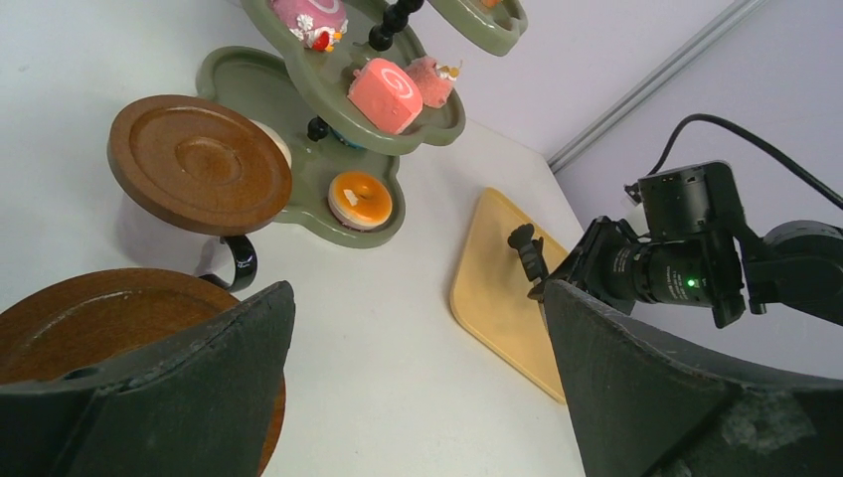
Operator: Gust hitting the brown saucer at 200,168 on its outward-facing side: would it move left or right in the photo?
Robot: right
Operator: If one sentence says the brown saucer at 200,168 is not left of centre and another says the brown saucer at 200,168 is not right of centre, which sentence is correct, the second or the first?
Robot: the second
